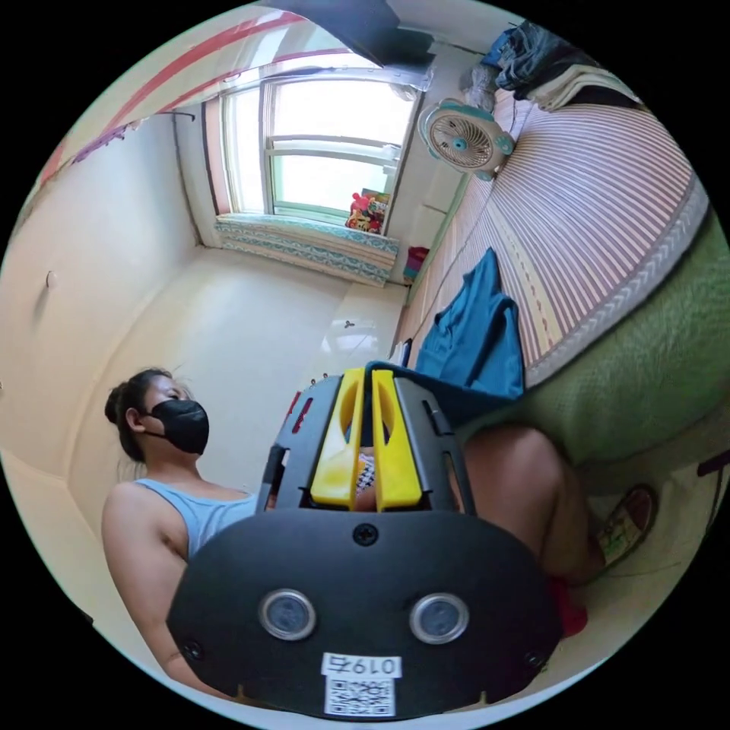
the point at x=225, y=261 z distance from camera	11.7 ft
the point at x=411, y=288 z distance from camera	11.8 ft
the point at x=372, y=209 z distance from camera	9.1 ft
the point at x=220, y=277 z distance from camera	11.0 ft
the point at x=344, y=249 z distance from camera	10.3 ft
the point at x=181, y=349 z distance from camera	8.6 ft
